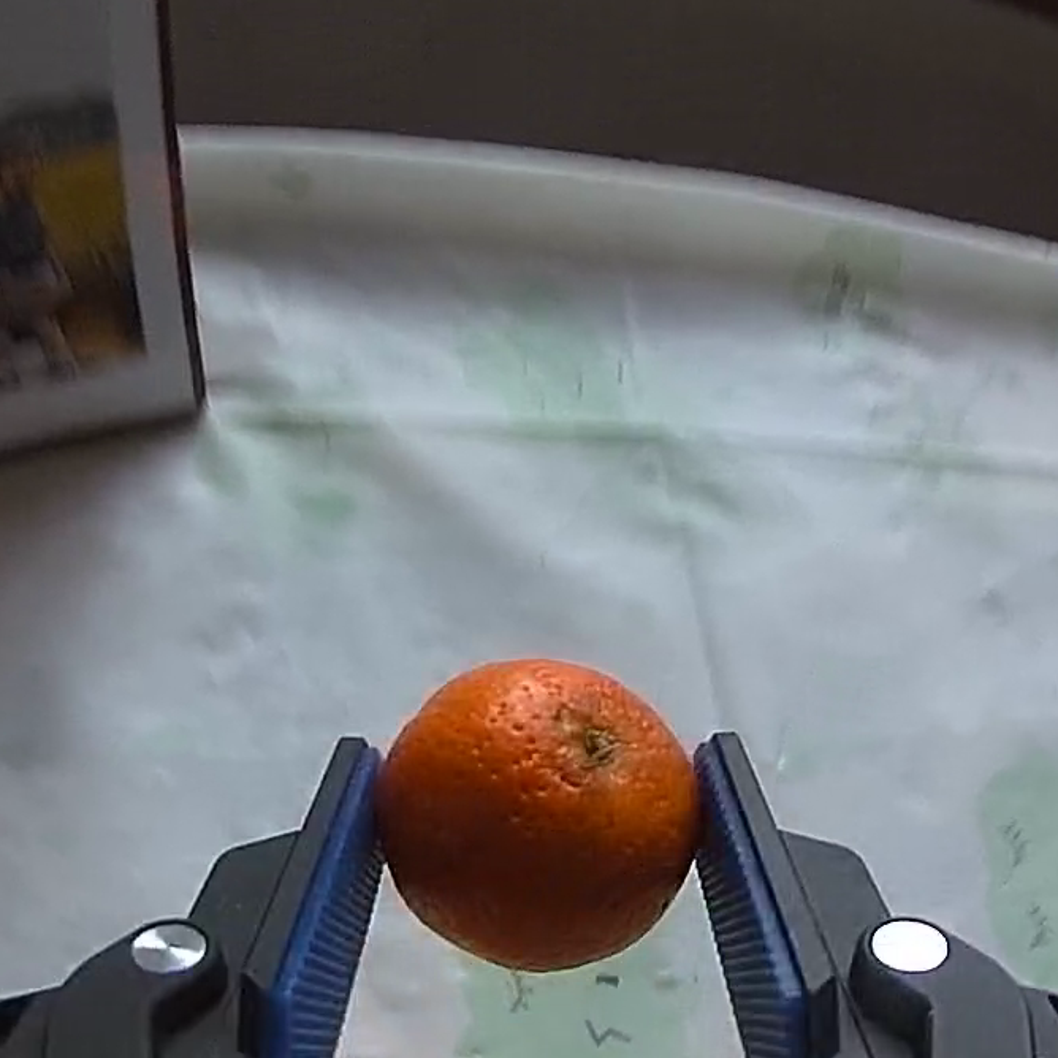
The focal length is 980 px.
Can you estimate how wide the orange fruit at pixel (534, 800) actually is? Looks like 3.7 cm.
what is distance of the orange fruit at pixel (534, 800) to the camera Around 10.2 cm.
